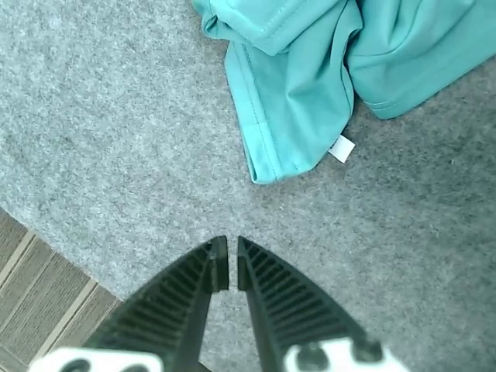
Guess how far the teal shirt is from the lens. Answer in a sentence. From where the picture was taken, the teal shirt is about 0.200m away.
Guess how far the small white sewn-in tag is from the lens. Answer in a sentence. From where the picture was taken, the small white sewn-in tag is about 0.220m away.
Can the hand, opened 0.027m, get around the small white sewn-in tag? Write 1 for yes and 0 for no. 1
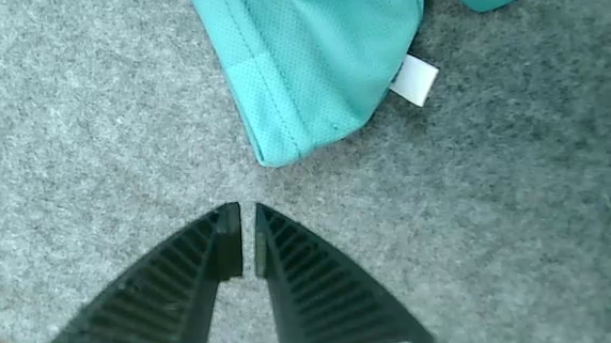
Guess how far the small white sewn-in tag is from the lens. Answer in a sentence. From where the picture was taken, the small white sewn-in tag is about 0.160m away.
